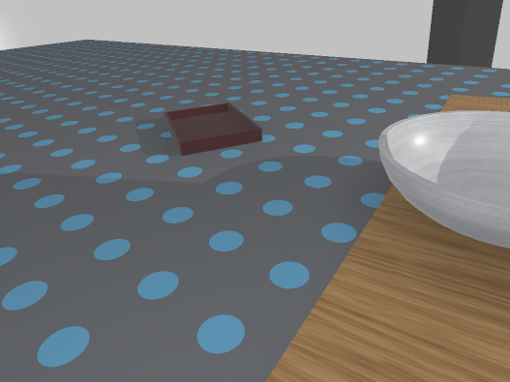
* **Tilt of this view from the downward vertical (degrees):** 62°
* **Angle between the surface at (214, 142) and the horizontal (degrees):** 89°
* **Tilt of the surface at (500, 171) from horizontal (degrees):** 29°
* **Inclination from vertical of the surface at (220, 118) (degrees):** 90°
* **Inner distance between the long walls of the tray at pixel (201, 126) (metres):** 0.06 metres
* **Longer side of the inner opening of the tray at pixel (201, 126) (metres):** 0.08 metres
